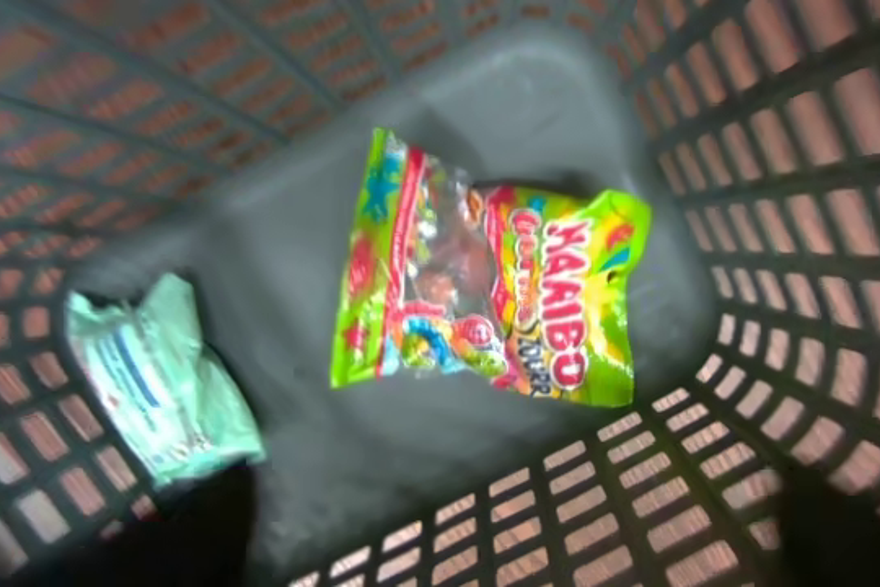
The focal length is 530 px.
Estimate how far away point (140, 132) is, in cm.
21.6
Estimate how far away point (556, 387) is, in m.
0.301
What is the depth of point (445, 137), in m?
0.304
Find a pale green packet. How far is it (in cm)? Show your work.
Location: (162, 383)
Endpoints: (123, 301), (205, 477)
Size in the image = sqrt((205 - 123)**2 + (477 - 301)**2) = 194 px
True size ~ 11.1 cm
Distance = focal length * true size / size in the image = 530 * 11.1 / 194 = 30.3 cm
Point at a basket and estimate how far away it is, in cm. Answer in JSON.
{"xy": [833, 194], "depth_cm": 18.1}
